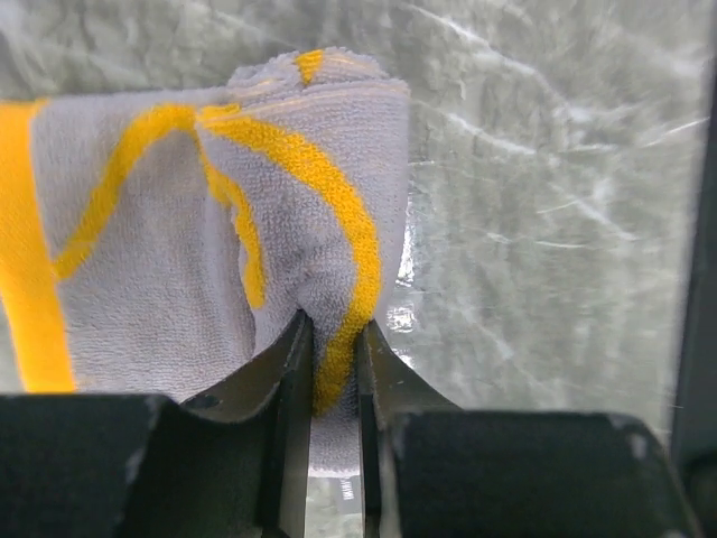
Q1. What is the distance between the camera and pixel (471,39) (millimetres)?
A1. About 162 millimetres.

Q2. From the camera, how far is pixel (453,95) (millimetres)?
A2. It's roughly 166 millimetres from the lens.

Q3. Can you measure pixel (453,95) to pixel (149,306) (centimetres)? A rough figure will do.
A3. My estimate is 14 centimetres.

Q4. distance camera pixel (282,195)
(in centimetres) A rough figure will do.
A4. 13 centimetres from the camera.

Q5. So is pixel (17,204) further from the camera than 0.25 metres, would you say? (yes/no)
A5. no

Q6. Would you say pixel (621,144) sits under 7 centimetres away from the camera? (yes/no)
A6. no

